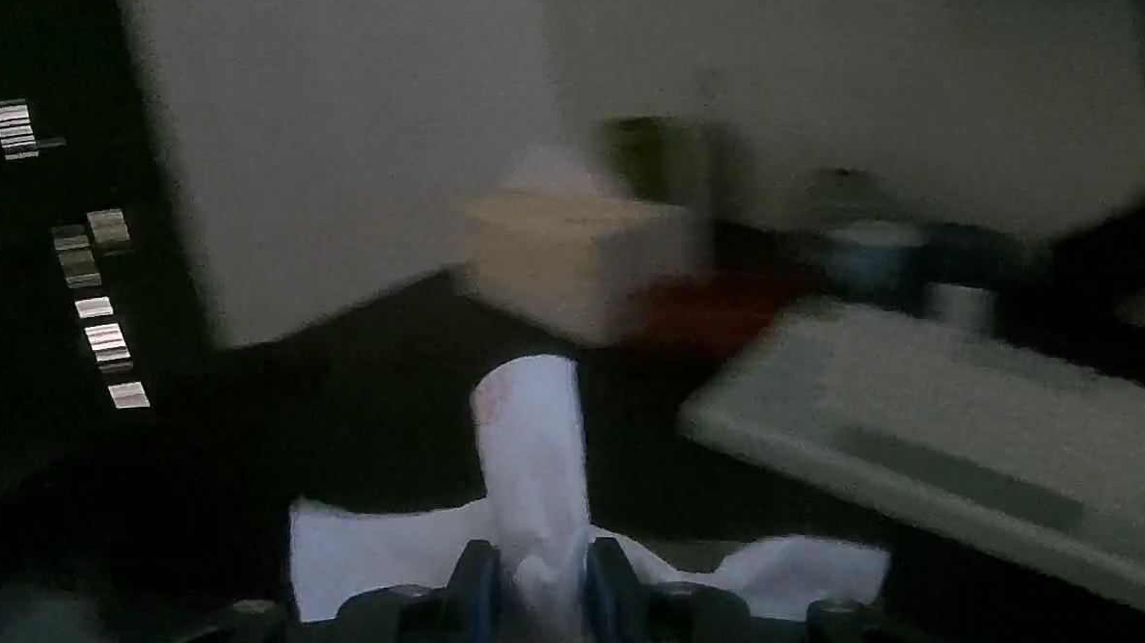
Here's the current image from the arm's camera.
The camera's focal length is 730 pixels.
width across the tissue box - 10 cm.
